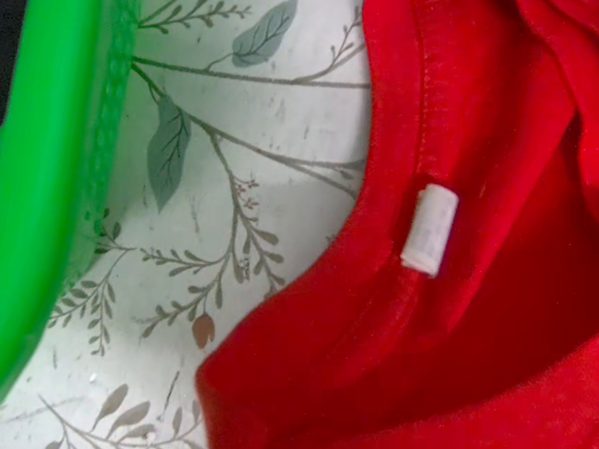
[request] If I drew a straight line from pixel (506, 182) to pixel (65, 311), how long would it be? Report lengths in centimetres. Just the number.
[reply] 14.9
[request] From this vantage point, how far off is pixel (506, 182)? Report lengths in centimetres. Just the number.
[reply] 15.0
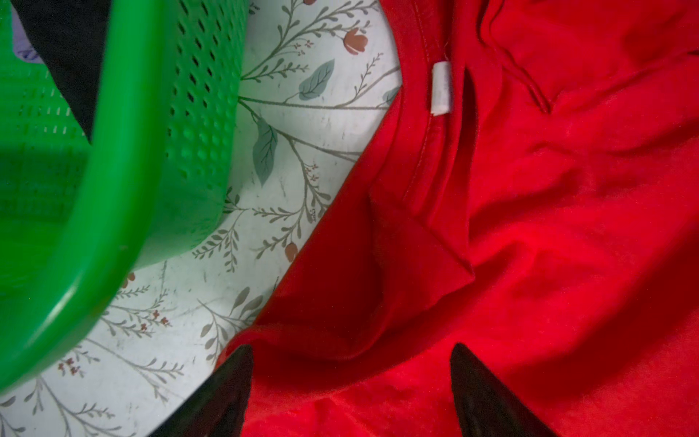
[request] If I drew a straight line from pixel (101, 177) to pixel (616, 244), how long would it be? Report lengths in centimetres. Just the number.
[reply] 20.4
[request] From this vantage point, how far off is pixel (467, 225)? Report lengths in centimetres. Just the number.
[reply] 13.0
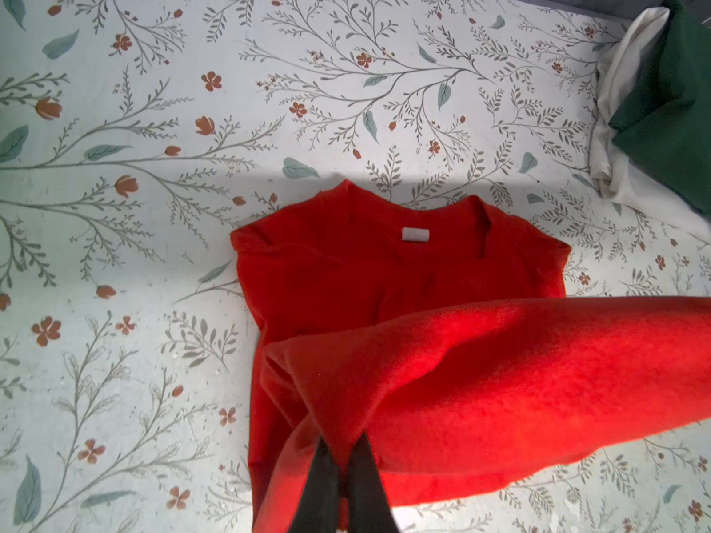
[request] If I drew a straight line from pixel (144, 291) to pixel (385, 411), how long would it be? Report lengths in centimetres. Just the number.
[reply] 19.8
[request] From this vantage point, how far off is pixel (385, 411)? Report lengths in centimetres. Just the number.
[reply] 9.6
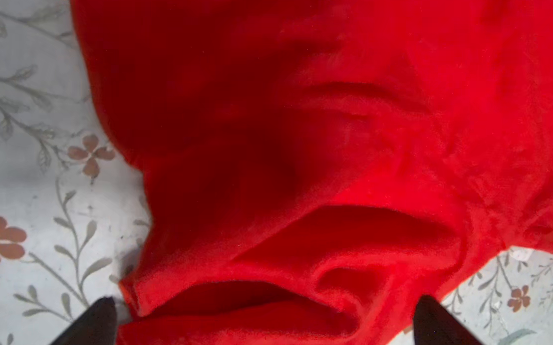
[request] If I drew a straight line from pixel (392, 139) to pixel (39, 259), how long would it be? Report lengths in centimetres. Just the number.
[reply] 15.2
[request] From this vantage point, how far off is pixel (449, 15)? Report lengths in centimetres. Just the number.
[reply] 14.3
